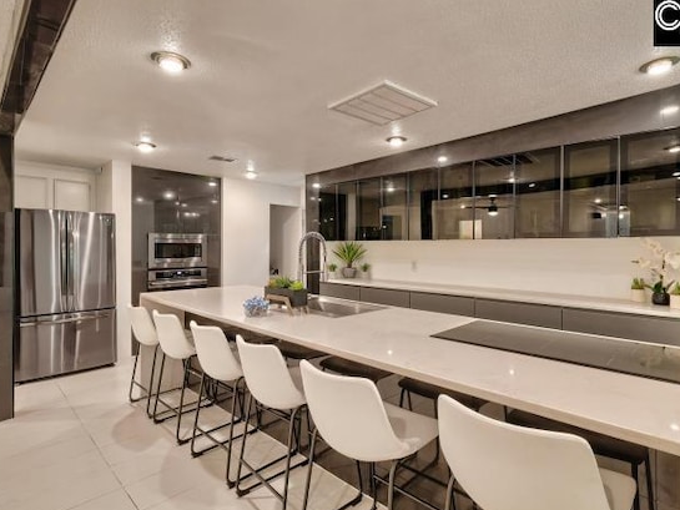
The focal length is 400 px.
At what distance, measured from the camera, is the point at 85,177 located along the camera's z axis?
5.13 metres

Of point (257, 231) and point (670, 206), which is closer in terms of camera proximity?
point (670, 206)

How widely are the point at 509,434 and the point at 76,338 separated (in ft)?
15.1

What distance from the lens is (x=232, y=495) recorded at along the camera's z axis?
2.12 metres

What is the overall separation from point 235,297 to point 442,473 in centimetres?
210

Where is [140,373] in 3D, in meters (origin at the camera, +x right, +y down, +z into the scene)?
(-1.84, 1.10, 3.77)

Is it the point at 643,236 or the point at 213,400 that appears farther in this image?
the point at 213,400

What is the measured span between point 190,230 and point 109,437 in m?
3.06

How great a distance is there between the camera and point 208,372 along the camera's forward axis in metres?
2.35

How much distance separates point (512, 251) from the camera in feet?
13.0

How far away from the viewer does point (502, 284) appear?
4.01 meters

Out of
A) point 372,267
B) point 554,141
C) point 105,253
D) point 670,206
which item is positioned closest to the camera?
point 670,206

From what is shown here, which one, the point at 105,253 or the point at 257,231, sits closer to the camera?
the point at 105,253

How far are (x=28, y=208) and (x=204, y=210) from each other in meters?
1.87

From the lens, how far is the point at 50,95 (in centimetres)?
276

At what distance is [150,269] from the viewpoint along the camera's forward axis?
16.5 feet

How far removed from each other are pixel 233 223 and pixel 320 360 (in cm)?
368

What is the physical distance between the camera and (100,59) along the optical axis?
223 cm

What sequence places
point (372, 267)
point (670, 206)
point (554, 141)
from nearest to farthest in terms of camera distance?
point (670, 206) → point (554, 141) → point (372, 267)

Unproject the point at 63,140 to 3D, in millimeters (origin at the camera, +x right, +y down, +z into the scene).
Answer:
(-2578, -1073, 3854)

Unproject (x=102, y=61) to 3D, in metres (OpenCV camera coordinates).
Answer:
(-1.30, -1.06, 2.25)

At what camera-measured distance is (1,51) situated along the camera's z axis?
7.42 feet

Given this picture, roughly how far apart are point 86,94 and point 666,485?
156 inches
